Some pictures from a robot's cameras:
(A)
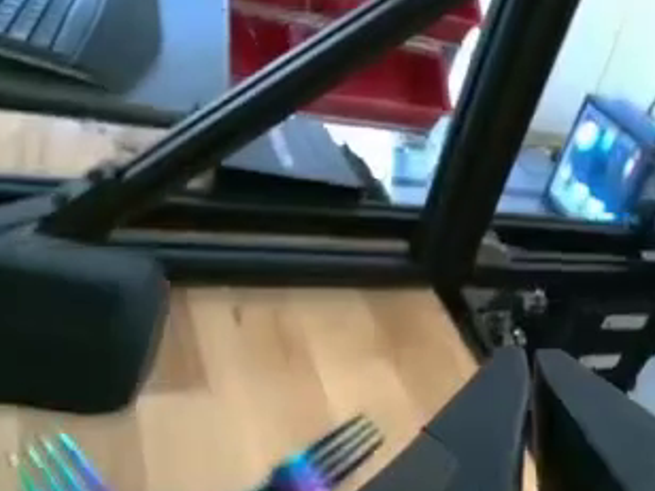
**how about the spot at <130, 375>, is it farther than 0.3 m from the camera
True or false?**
false

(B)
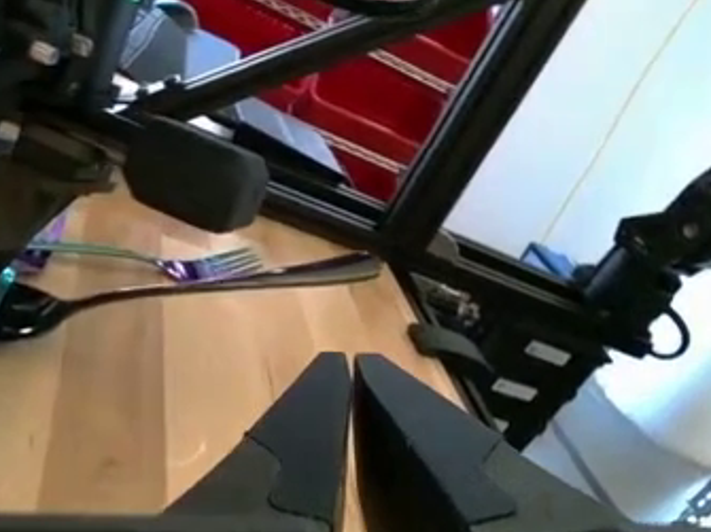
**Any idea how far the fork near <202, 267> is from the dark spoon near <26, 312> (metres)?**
0.127

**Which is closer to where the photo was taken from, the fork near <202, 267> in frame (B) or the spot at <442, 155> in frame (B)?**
fork near <202, 267> in frame (B)

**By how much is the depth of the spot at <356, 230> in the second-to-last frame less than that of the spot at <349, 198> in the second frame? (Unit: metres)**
0.093

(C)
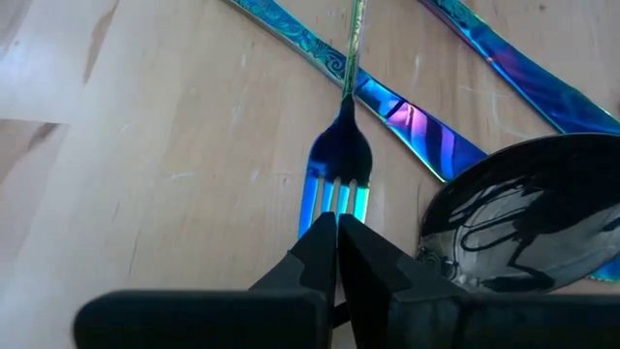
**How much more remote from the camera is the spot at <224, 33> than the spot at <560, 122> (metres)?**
0.021

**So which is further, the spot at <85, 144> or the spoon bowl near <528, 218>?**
spot at <85, 144>

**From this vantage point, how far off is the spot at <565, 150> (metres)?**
0.094

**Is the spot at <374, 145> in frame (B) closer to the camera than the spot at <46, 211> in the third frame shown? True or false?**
false

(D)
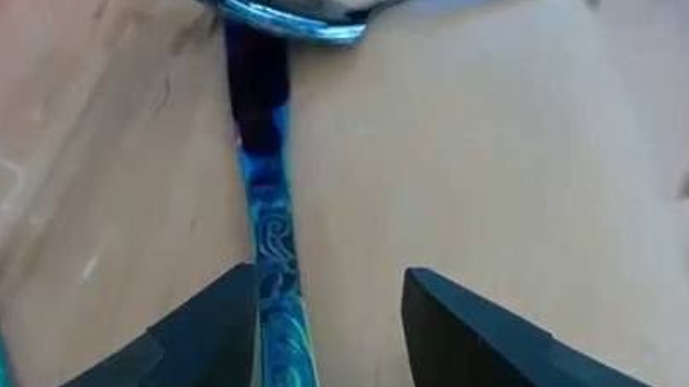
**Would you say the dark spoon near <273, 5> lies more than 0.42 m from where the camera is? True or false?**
false

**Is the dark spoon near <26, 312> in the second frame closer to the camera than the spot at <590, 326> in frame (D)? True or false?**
false

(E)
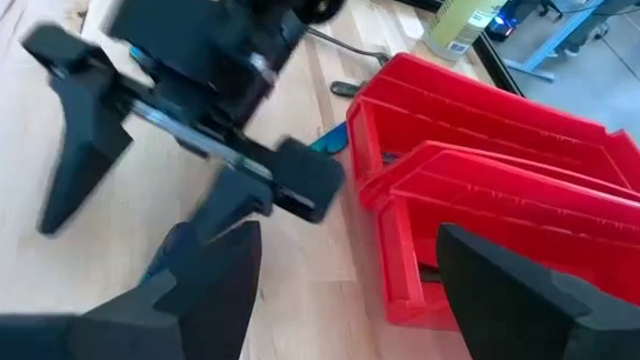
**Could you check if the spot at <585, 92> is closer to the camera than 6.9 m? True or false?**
true

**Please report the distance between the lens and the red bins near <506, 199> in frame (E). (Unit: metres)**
0.299

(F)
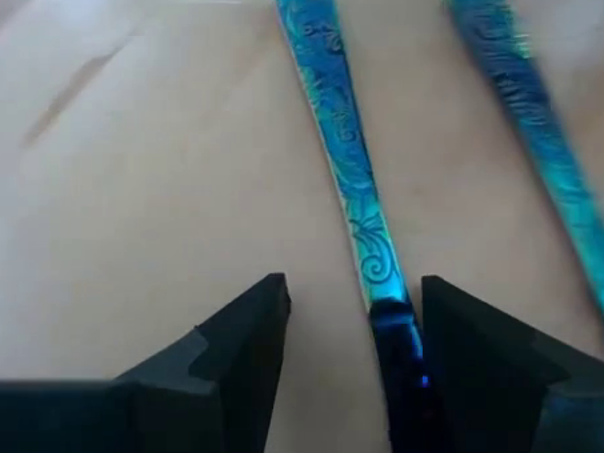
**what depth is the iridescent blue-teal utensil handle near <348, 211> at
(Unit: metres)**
0.110

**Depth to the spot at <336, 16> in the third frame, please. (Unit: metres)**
0.145

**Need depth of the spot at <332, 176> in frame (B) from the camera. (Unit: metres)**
0.557

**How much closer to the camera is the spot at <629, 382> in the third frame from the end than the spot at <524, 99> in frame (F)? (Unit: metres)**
0.052

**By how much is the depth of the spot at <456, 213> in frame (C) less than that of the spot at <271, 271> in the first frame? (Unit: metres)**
0.309

